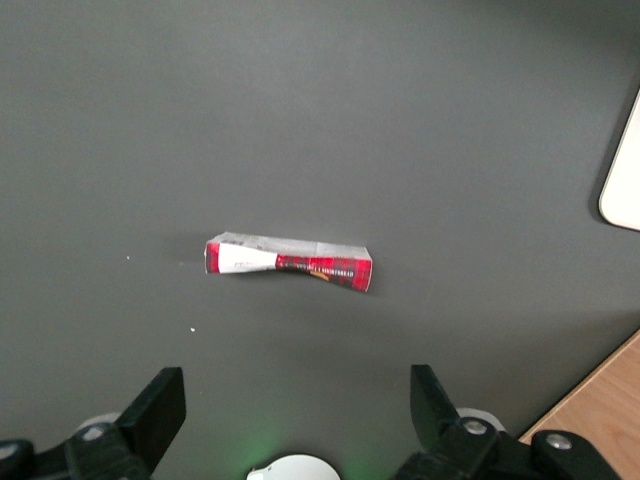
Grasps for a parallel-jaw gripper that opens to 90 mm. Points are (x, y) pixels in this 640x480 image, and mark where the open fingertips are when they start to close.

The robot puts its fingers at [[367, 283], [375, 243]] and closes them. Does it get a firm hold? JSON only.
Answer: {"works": false, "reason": "off_balance"}

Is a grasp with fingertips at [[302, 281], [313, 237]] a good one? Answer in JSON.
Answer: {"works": true}

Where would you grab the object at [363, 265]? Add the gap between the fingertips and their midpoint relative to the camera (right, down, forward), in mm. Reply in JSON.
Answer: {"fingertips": [[277, 280], [304, 234]], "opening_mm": 72, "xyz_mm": [-42, 16, 509]}

